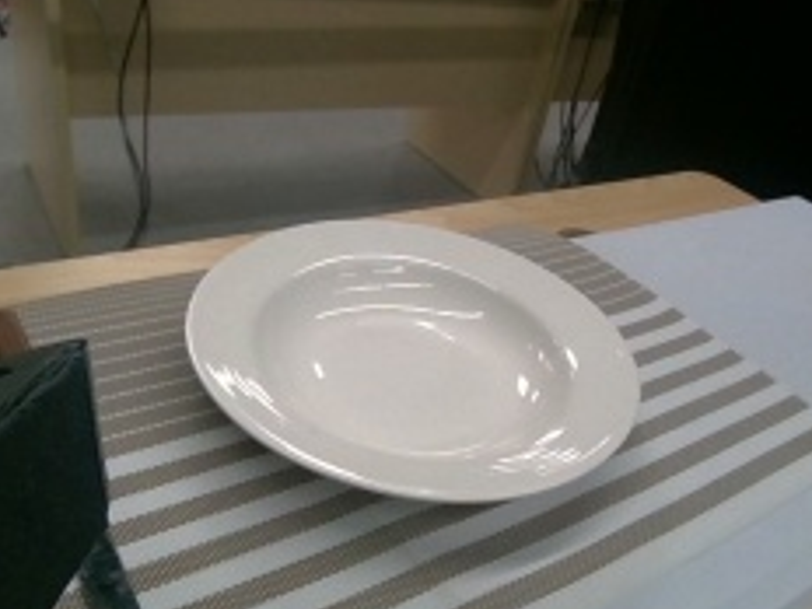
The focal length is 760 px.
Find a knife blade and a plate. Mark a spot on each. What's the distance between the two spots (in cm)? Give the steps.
Knife blade: pixel (124, 607), depth ≈ 25.8 cm
Plate: pixel (414, 355), depth ≈ 39.2 cm
Difference across the image ≈ 13.4 cm
Depth difference = 39.2 - 25.8 = 13.4 cm
Distance = √(difference across the image² + depth difference²) = √(13.4² + 13.4²) = 19.0 cm
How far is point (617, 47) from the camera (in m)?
1.56
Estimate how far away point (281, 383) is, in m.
0.35
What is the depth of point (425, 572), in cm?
29.3
